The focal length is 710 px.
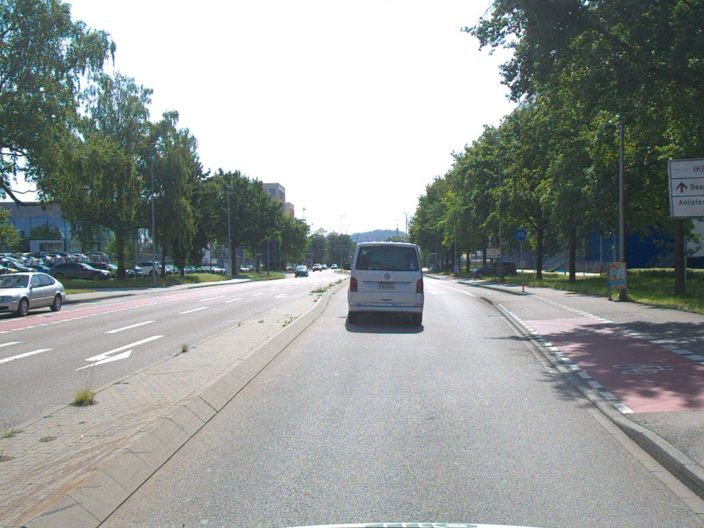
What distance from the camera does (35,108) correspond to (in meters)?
35.5

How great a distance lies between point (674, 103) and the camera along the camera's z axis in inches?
810

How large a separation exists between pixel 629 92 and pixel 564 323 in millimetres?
5722

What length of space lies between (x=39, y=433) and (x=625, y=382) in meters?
6.86

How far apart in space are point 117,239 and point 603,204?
40792 mm

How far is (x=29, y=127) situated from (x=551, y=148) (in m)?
30.3

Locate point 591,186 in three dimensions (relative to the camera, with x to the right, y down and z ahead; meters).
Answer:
(10.66, -3.27, 31.13)

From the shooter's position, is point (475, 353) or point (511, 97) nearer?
point (475, 353)

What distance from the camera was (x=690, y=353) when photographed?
11.1 metres

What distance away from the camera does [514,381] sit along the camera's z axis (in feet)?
30.8

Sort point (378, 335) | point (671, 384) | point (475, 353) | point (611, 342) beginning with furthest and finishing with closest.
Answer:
point (378, 335) > point (611, 342) > point (475, 353) > point (671, 384)

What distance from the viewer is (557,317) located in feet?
63.4

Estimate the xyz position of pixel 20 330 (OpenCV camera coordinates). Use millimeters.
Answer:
(-8569, 1644, 18827)

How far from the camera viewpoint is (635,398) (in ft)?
26.1

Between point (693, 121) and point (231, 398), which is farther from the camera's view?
point (693, 121)

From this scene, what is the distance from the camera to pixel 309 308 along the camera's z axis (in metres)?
20.8

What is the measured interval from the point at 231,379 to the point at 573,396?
13.3ft

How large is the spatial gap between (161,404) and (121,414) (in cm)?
54

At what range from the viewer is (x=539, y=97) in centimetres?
2077

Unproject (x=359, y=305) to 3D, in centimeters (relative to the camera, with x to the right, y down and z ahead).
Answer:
(18, 90, 1629)

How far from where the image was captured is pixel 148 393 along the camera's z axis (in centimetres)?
731

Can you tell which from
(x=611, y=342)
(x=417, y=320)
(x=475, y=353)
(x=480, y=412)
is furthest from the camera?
(x=417, y=320)
